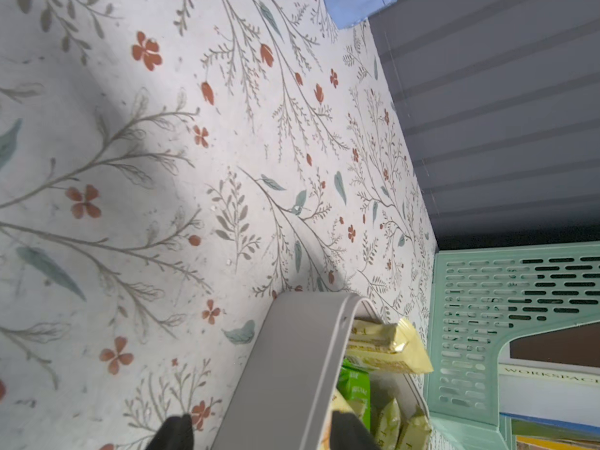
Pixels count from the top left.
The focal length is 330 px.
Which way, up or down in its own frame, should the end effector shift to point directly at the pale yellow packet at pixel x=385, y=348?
down
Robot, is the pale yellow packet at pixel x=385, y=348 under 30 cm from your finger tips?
yes
